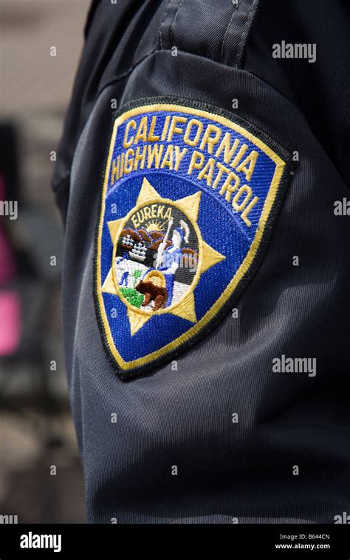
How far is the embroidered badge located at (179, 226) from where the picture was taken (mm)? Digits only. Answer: 535
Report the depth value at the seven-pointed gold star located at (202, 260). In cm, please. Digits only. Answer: 53.0
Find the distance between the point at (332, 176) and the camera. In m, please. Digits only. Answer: 0.529
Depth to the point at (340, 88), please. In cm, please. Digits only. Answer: 53.6
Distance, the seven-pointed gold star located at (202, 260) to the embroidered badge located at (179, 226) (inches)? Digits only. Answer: 0.7
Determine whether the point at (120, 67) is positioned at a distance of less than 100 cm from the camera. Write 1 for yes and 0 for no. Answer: 1
